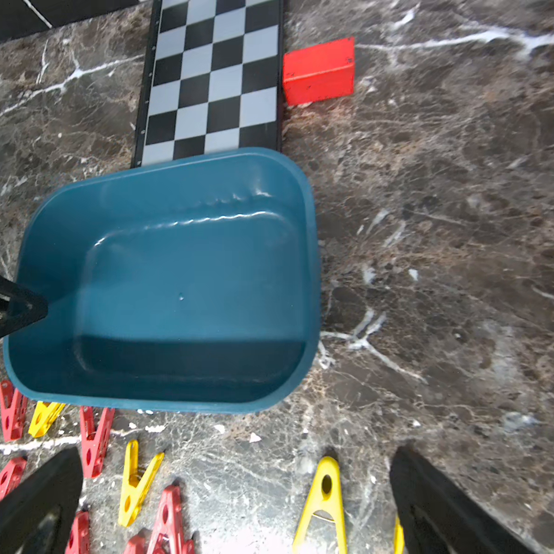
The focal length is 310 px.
In this image, how far are the gripper's fingertips from the box at (179, 287)? In inches, please.
Answer: 7.9
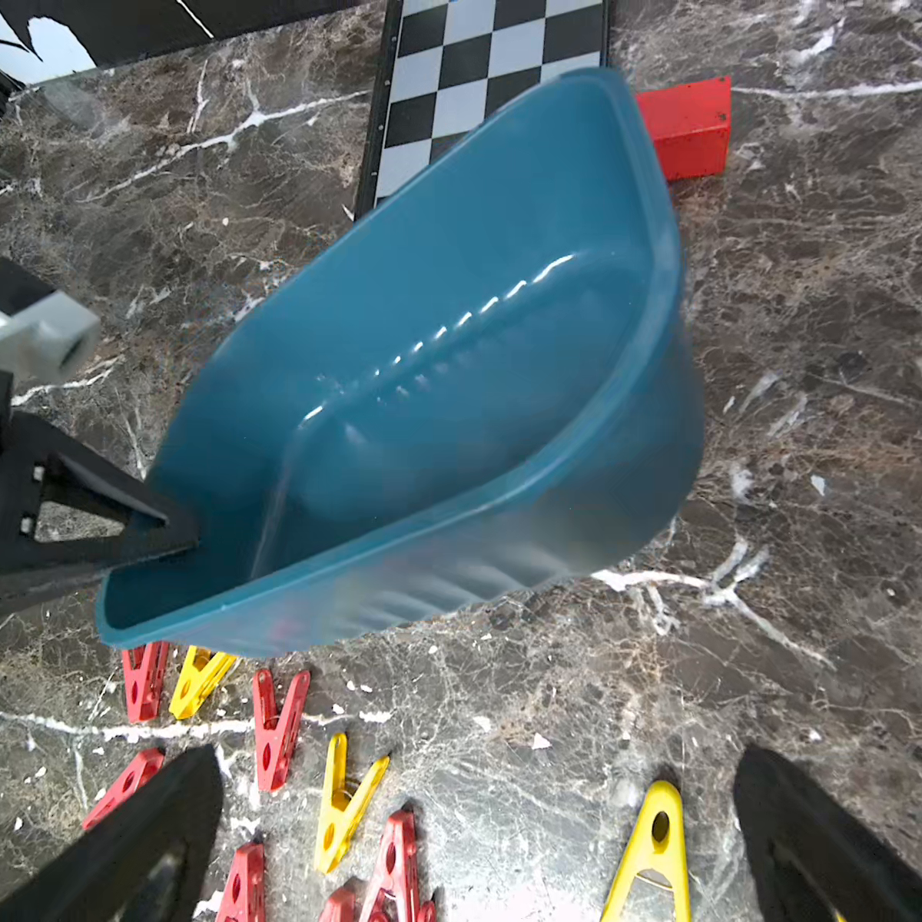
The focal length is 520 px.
In this image, how far are the gripper's fingertips from the red block? In inches, please.
Answer: 11.2
